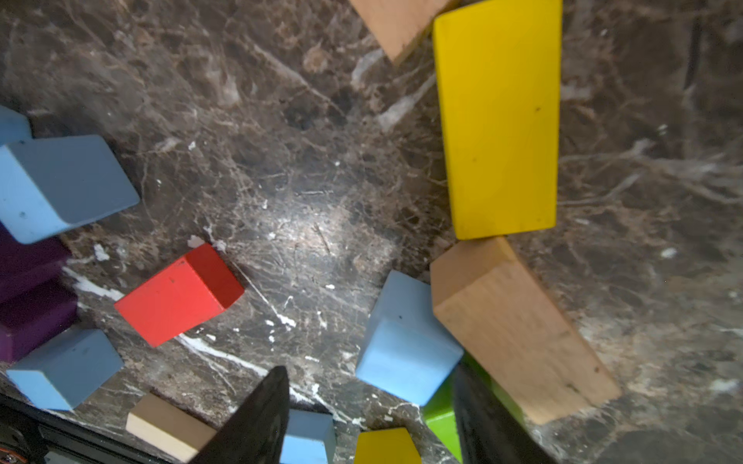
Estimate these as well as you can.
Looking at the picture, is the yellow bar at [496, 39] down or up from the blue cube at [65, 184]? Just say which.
Up
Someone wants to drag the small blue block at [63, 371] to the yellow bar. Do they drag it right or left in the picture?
Right
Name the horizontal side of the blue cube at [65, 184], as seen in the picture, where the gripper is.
Right
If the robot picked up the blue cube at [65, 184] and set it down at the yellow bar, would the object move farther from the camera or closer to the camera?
Closer
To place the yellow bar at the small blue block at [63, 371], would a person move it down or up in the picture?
Down
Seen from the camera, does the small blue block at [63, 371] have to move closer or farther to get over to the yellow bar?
Closer
